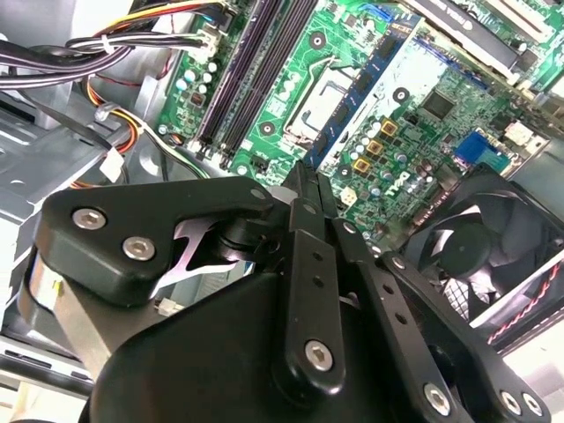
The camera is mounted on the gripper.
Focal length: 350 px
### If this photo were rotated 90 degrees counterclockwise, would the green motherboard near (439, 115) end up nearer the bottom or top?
Top

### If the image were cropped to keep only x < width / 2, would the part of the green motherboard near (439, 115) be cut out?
Yes

